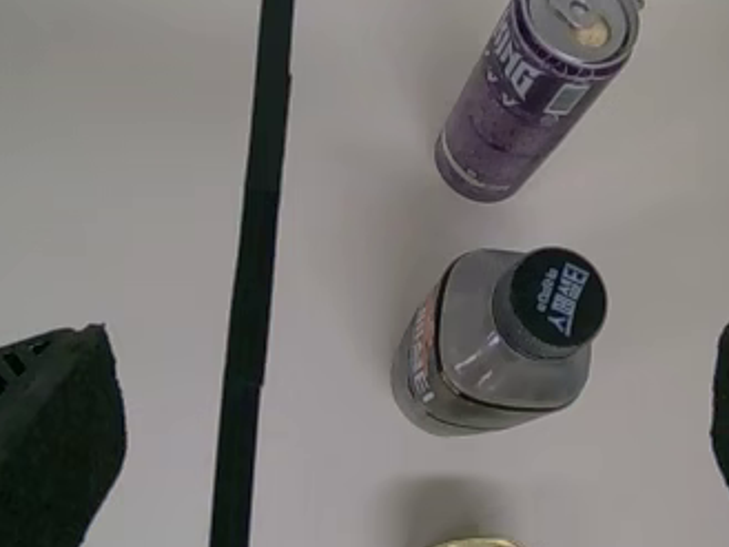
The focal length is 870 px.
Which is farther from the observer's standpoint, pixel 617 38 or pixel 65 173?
pixel 65 173

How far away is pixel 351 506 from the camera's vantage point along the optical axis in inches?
17.22

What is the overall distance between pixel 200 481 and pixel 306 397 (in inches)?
2.56

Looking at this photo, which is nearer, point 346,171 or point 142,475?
point 142,475

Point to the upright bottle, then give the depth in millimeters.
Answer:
(493, 351), 332 millimeters

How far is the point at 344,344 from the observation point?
1.516ft

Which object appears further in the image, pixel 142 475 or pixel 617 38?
pixel 142 475

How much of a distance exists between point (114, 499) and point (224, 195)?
16.2cm

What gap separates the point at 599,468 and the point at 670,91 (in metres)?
0.250

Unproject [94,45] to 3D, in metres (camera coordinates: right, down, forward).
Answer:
(-0.143, -0.122, 0.491)

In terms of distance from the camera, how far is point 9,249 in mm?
450

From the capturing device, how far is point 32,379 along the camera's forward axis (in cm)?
10.3

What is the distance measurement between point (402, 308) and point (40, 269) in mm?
181

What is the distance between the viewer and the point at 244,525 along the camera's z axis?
427 millimetres

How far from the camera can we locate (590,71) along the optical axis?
36.3 centimetres

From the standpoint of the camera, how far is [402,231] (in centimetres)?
48.7

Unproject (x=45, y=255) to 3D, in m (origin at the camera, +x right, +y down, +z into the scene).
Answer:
(-0.155, -0.009, 0.452)

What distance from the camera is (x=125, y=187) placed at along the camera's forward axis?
1.540 feet
